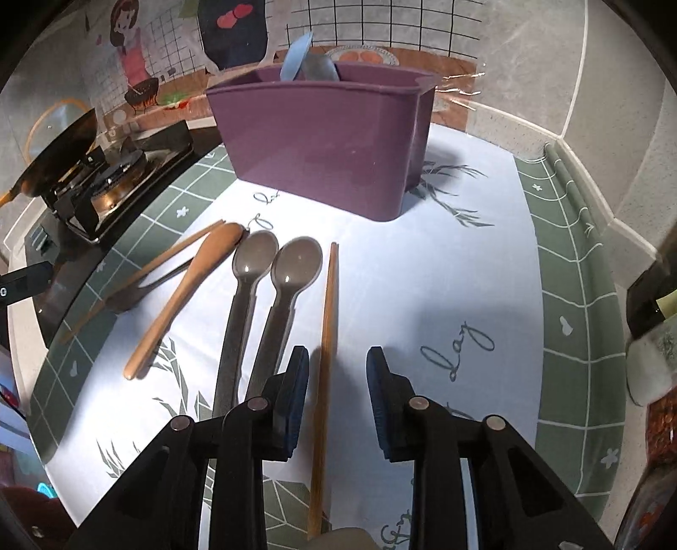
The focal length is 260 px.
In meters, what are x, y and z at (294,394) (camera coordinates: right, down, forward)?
(-0.015, 0.037, 0.085)

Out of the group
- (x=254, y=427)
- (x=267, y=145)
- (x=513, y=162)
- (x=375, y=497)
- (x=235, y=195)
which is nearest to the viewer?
(x=254, y=427)

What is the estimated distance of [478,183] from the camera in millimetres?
225

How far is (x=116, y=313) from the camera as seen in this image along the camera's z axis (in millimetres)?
158

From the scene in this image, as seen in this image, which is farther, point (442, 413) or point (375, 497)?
point (375, 497)

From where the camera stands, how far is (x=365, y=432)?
11.3cm

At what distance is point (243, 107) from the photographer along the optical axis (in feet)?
0.514

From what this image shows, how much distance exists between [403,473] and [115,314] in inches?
9.18

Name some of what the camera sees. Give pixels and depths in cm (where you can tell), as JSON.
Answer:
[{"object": "purple utensil holder", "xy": [321, 140], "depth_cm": 15.6}, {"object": "wooden spoon", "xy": [191, 279], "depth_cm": 16.7}, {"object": "blue spoon", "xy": [296, 56]}, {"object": "white mat", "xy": [444, 275], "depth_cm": 16.3}, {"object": "glass lid", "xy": [60, 140]}]

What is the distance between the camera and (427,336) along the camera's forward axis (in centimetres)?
14.1

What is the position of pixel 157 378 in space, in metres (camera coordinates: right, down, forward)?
(-0.115, 0.058, 0.130)

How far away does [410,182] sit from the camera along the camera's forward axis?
204mm

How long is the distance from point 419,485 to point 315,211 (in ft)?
0.645

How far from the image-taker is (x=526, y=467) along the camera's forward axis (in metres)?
0.045

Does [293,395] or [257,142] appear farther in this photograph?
[257,142]

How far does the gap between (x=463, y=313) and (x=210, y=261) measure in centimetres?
17.7

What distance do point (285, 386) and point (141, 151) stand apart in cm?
41.7

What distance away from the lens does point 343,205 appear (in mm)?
199
